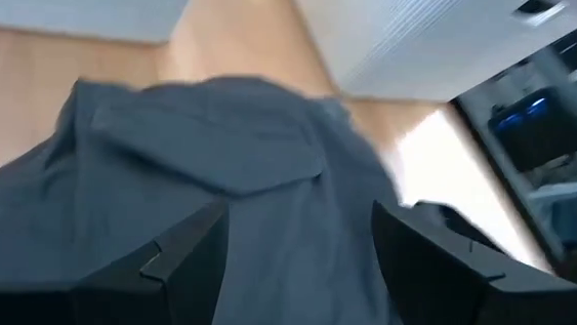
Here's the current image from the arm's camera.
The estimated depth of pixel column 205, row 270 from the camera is 3 inches.
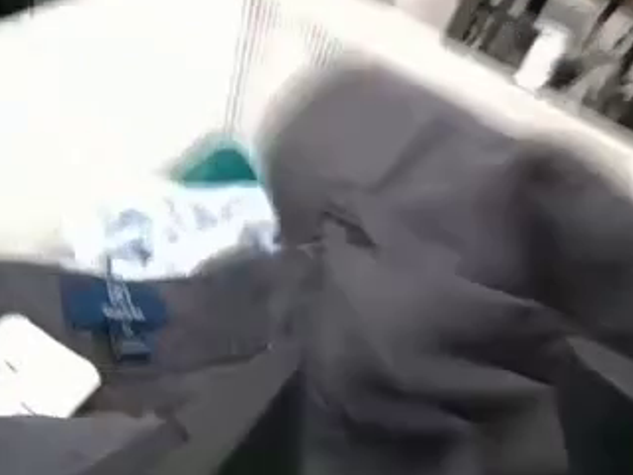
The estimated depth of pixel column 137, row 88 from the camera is 14 inches.
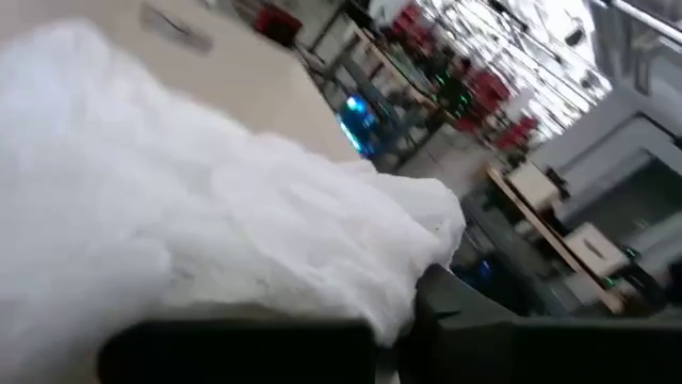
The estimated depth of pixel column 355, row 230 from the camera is 3 inches.
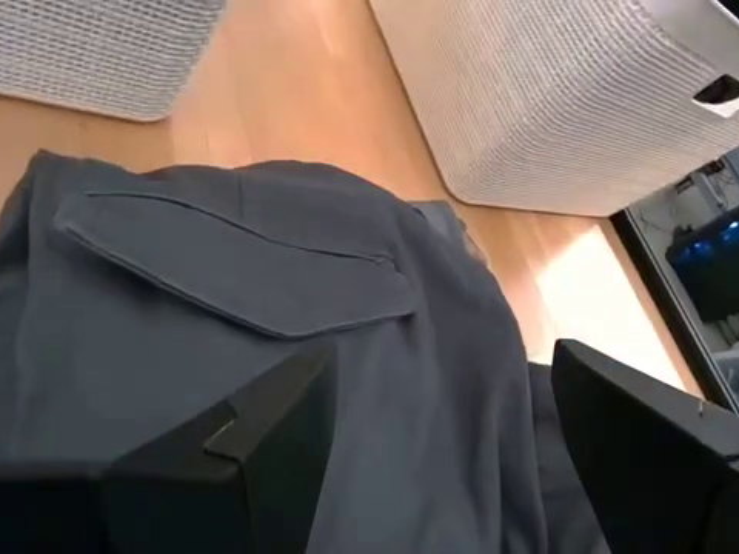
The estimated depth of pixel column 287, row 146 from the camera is 14 inches.
